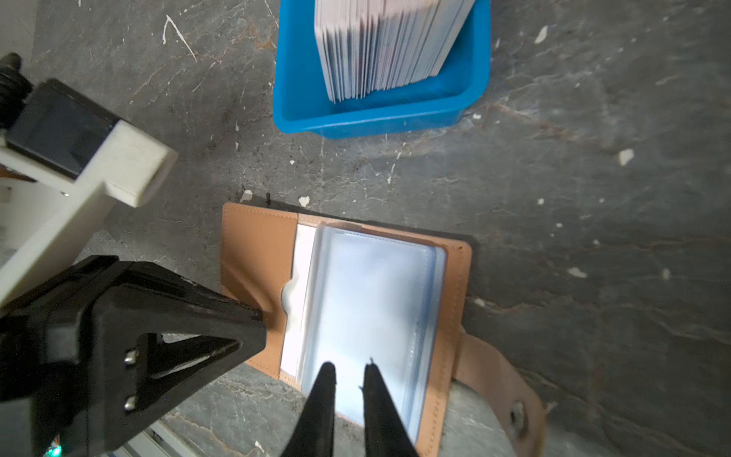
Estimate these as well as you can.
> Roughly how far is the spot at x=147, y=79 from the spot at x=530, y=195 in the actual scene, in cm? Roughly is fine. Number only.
34
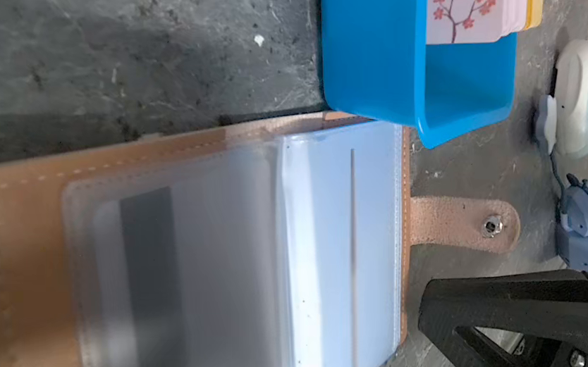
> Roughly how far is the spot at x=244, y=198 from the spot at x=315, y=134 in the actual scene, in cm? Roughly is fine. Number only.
4
